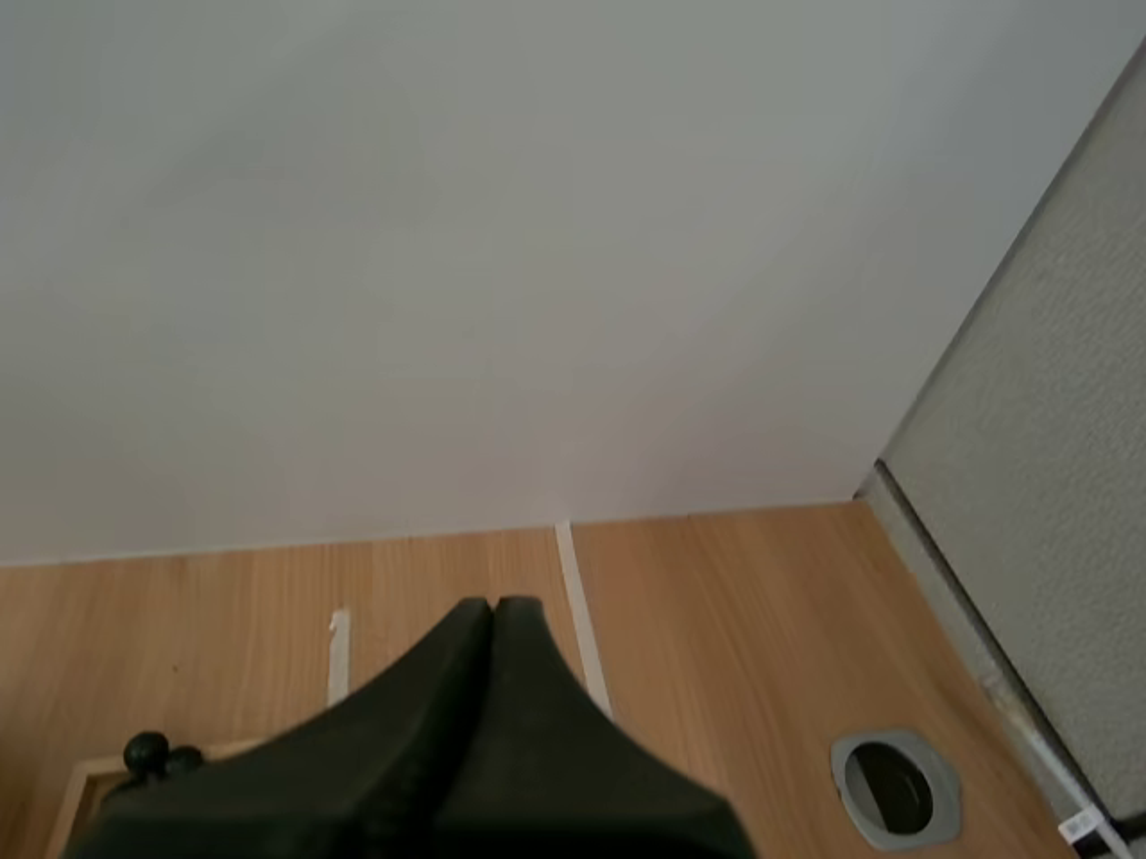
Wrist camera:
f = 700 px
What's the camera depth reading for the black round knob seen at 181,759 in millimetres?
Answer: 358
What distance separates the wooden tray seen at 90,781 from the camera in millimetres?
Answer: 366
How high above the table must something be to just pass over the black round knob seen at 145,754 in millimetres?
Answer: 44
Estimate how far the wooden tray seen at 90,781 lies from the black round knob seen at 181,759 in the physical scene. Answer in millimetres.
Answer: 55
